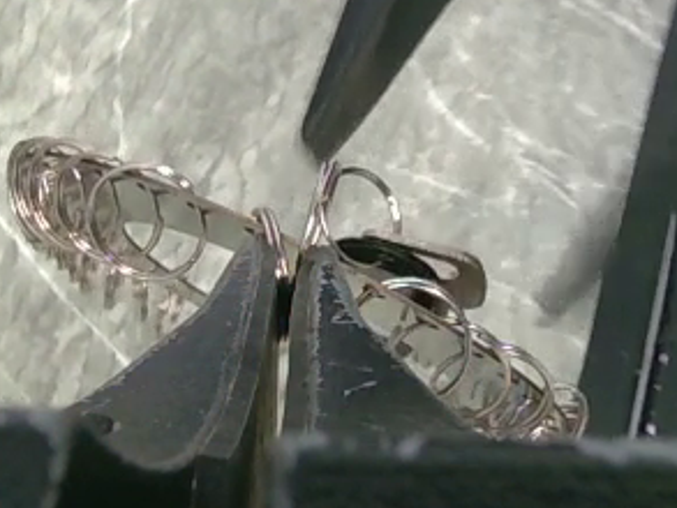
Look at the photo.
A string stretched from the point at x=49, y=317 to the point at x=24, y=31 would measure 0.165 m.
Measured point to point, the point at x=578, y=197 and the point at x=377, y=363 are 0.409 m apart.
The distance from the camera to the point at x=49, y=317 is 0.402 m.
